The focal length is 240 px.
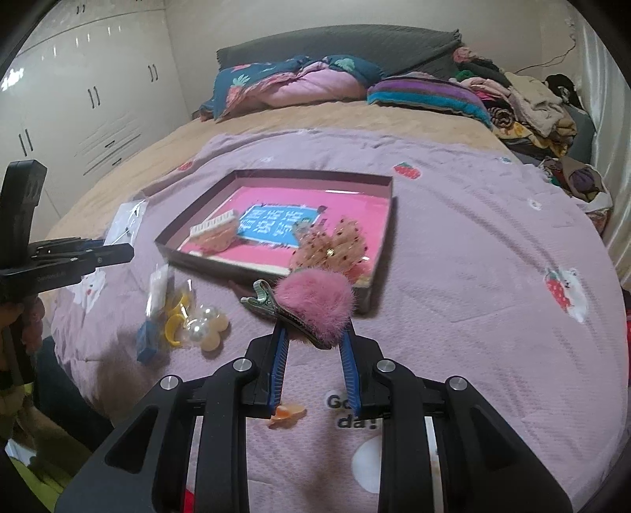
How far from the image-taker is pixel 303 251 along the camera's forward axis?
25.2cm

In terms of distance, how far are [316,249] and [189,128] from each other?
1.56m

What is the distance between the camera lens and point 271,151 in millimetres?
556

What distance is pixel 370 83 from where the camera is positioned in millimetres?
1019

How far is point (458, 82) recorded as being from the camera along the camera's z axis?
3.787 ft

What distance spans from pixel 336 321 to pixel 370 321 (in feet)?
0.42

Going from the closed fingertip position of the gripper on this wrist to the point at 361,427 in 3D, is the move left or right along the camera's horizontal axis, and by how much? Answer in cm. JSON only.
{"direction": "right", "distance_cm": 3.6}

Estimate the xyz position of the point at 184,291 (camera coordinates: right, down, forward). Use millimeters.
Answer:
(-157, 39, 265)

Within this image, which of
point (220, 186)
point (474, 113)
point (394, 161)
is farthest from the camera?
point (474, 113)

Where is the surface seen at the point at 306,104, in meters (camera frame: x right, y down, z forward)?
(-0.037, -0.852, 1.137)

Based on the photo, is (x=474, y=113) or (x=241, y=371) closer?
(x=241, y=371)

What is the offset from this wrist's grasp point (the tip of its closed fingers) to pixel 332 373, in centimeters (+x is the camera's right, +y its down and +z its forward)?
(1.5, 6.1, 6.1)

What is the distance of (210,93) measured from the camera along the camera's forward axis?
80.18 inches

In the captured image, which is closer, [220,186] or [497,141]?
[220,186]

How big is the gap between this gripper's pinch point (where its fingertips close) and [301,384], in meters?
0.09

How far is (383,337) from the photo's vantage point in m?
0.20

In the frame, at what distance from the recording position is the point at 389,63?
134.5 centimetres

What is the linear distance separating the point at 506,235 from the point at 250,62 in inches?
91.30

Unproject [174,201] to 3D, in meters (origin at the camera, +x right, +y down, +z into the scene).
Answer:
(-0.295, -0.123, 0.447)

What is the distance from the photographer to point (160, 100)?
5.995 feet

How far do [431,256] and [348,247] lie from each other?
0.11 m

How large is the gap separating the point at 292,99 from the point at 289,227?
1125mm

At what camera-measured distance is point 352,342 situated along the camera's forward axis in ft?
0.31

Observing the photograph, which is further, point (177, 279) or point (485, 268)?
point (177, 279)

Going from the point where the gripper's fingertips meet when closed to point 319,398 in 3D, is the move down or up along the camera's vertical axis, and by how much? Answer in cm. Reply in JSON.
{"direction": "down", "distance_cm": 7.8}

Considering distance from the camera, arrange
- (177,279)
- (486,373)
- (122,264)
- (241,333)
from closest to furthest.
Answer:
(486,373), (241,333), (177,279), (122,264)

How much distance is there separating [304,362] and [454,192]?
0.35m
